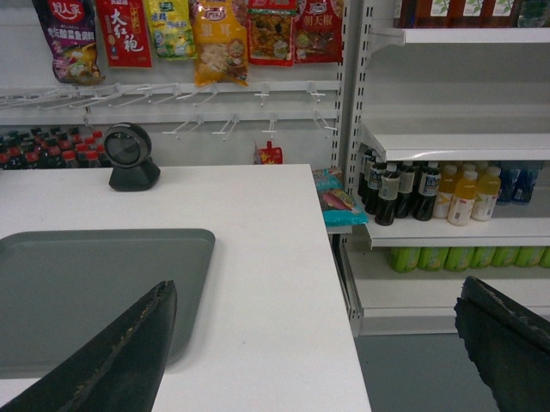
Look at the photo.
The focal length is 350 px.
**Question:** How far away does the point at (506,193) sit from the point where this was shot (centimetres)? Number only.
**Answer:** 121.7

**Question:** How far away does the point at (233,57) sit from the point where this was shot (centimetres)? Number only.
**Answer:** 105.5

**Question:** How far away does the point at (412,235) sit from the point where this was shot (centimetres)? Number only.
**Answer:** 108.7

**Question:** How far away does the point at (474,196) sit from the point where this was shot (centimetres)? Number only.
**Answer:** 107.2

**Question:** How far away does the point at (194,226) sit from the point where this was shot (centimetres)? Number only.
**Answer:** 59.1

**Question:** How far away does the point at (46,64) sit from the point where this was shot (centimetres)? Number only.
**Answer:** 109.5

